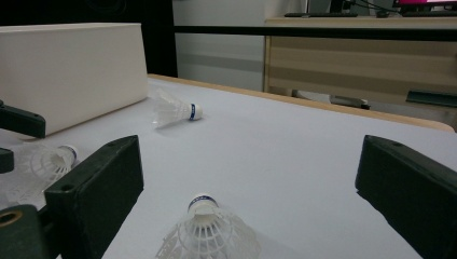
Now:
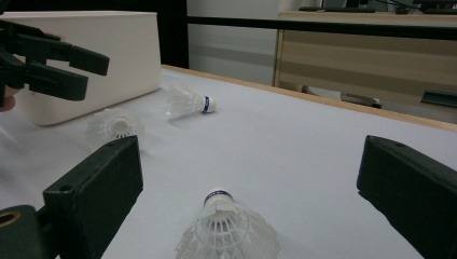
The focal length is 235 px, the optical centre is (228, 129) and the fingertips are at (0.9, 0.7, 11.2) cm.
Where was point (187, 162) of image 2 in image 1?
[172, 169]
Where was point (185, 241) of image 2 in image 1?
[168, 247]
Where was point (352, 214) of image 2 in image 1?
[343, 215]
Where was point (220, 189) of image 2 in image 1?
[204, 194]
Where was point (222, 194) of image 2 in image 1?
[206, 200]
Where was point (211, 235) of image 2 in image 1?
[196, 241]
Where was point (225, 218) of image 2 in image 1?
[210, 223]
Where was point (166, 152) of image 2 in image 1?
[152, 161]
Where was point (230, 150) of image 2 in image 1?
[216, 156]
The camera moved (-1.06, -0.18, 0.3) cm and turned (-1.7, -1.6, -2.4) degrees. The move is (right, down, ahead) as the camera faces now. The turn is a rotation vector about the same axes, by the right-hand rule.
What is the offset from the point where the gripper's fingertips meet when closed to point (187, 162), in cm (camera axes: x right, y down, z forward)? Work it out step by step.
In image 1: (172, 169)
Lens distortion: small
With the camera's turn undone = (172, 169) rotated by (1.7, 1.6, 2.4) degrees = (178, 159)
Disparity in x = 178 - 187 = -9 px, too small to triangulate
Depth ~ 27.1 cm
Right of the camera = (x - centre x) * depth / focal length = (187 - 228) * 27.1 / 235 = -4.7 cm
Down from the camera = (y - centre y) * depth / focal length = (162 - 129) * 27.1 / 235 = 3.8 cm
From the fingertips = (right, down, depth) - fingertips = (-4.7, 3.8, 27.1) - (0.9, 0.7, 11.2) = (-5.6, 3.1, 15.9) cm
Between the fingers? no
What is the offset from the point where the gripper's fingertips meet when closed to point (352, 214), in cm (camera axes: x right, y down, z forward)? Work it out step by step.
In image 1: (343, 215)
Lens distortion: small
With the camera's turn undone = (343, 215) rotated by (1.7, 1.6, 2.4) degrees = (346, 213)
Disparity in x = 346 - 352 = -6 px, too small to triangulate
Depth ~ 20.4 cm
Right of the camera = (x - centre x) * depth / focal length = (352 - 228) * 20.4 / 235 = 10.8 cm
Down from the camera = (y - centre y) * depth / focal length = (214 - 129) * 20.4 / 235 = 7.4 cm
From the fingertips = (right, down, depth) - fingertips = (10.8, 7.4, 20.4) - (0.9, 0.7, 11.2) = (9.9, 6.7, 9.2) cm
Between the fingers? no
